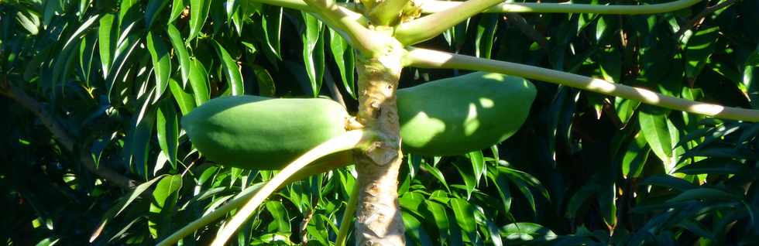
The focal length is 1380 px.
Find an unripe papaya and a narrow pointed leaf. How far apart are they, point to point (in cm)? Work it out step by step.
Unripe papaya: pixel (264, 129), depth ≈ 179.1 cm
Narrow pointed leaf: pixel (159, 62), depth ≈ 315.3 cm
Offset in the image plane ≈ 38.3 cm
Depth offset = 315.3 − 179.1 = 136.2 cm
Total distance = √(offset in the image plane² + depth offset²) = √(38.3² + 136.2²) = 141.5 cm
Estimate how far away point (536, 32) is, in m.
3.610
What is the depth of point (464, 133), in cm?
179.0
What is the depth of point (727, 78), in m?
3.542
